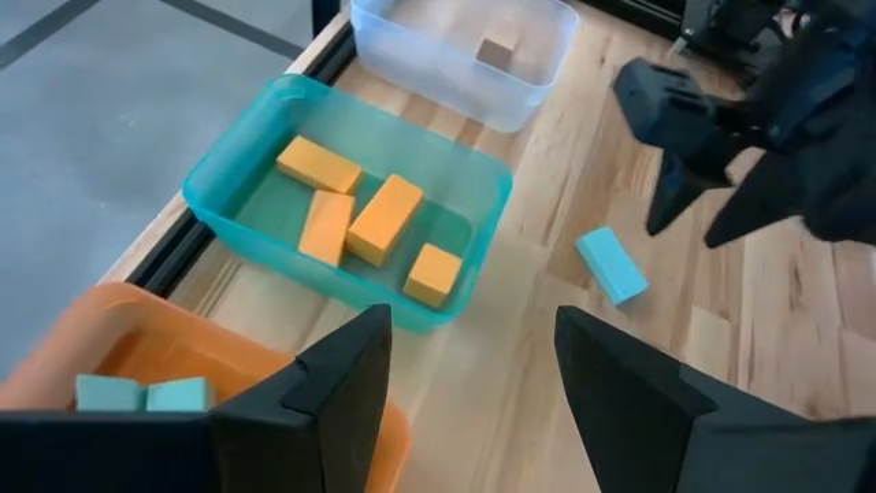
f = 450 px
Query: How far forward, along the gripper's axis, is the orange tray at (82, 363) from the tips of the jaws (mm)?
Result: It's 109 mm.
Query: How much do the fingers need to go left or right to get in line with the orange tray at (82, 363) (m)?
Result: About 0.209 m left, I think.
